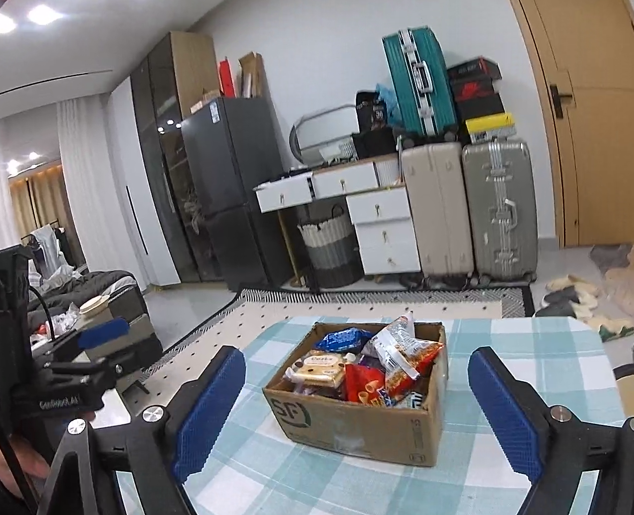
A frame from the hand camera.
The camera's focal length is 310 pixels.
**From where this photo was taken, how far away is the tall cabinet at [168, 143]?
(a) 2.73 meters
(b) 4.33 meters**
(a)

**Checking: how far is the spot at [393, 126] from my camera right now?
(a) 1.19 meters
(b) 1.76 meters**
(b)

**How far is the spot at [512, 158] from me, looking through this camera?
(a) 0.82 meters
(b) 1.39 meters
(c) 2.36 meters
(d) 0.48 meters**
(b)

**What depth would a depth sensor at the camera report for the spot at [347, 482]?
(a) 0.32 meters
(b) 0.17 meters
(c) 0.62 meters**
(a)

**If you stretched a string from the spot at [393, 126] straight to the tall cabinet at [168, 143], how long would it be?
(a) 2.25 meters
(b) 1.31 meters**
(a)

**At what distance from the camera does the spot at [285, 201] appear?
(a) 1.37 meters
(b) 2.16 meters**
(b)

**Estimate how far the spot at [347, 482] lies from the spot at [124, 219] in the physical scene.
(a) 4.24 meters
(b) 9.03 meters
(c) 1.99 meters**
(a)

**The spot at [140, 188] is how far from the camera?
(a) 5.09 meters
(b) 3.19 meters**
(b)

